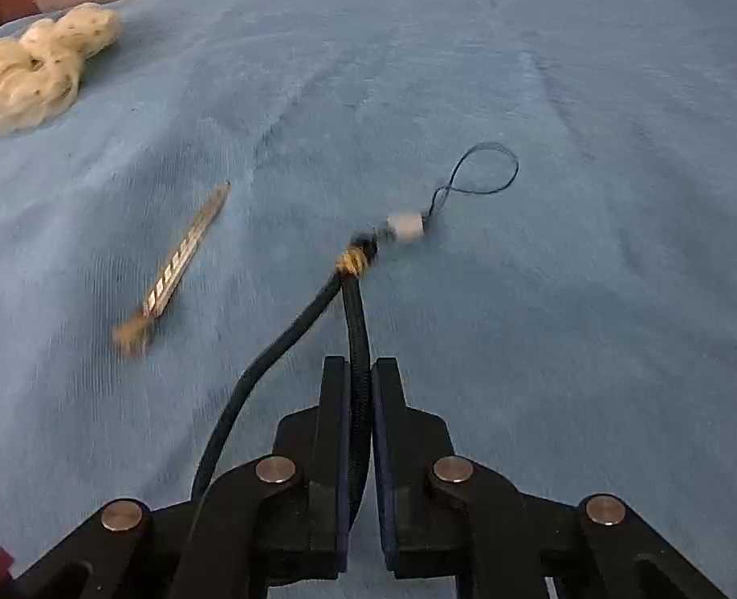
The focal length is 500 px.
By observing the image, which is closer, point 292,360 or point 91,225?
point 292,360

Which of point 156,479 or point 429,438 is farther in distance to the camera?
point 156,479

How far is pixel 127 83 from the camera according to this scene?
25.0 cm

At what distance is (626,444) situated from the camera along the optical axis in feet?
0.46

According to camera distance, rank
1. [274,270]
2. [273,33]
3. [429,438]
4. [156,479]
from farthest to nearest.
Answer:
1. [273,33]
2. [274,270]
3. [156,479]
4. [429,438]

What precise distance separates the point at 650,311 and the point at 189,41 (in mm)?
292

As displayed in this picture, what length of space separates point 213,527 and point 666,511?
13.7 centimetres

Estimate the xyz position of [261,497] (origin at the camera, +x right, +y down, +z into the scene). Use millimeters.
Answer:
(-16, 31, 71)

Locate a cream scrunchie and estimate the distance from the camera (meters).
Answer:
(38, 66), 0.238 meters

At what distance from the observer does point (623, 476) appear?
134 mm

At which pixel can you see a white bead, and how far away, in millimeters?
(405,227), 182 millimeters

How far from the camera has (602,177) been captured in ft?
0.60

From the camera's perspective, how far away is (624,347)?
152mm

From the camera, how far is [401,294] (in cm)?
17.4

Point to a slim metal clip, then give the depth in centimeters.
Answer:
(174, 267), 18.2 centimeters

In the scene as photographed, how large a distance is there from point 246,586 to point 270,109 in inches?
8.46

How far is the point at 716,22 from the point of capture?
23.7cm

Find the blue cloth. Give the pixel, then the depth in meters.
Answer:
(641, 188), 0.178 meters

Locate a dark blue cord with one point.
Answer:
(356, 323)

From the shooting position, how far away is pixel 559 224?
176 mm

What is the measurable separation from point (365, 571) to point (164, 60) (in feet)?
0.94

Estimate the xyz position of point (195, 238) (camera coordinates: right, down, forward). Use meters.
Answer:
(-0.070, -0.024, 0.191)
